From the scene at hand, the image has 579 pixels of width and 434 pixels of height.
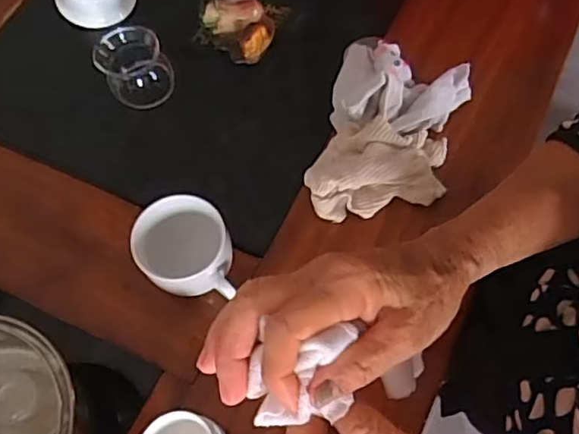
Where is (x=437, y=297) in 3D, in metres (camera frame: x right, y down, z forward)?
(0.073, 0.040, 0.287)

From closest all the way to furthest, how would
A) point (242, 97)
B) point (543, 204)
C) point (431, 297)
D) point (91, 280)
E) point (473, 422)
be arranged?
point (431, 297) < point (543, 204) < point (473, 422) < point (91, 280) < point (242, 97)

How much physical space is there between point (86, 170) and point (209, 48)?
0.605 ft

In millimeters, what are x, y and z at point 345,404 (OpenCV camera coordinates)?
(28, 91, 285)

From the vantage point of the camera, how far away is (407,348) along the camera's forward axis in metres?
0.279

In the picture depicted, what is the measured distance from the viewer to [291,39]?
2.154 feet

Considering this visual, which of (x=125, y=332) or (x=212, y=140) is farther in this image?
(x=212, y=140)

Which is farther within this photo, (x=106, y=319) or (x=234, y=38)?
(x=234, y=38)

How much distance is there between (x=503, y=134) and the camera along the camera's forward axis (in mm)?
580

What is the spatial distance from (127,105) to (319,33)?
219mm

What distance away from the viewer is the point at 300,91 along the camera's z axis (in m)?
0.625

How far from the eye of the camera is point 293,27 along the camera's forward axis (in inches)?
26.15

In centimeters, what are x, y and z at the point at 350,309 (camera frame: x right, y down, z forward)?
(2.9, 4.3, 27.5)

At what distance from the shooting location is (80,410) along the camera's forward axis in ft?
1.639

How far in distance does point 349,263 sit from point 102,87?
450mm

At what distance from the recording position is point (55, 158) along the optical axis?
612 millimetres

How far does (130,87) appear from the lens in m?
0.630

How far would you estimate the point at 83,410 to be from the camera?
49.9 cm

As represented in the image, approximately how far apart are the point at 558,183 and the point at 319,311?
169mm

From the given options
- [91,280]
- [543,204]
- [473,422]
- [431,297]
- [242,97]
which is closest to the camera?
[431,297]

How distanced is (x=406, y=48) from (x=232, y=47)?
0.184 m

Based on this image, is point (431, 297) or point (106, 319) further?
point (106, 319)

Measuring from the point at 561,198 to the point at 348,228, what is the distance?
236 mm
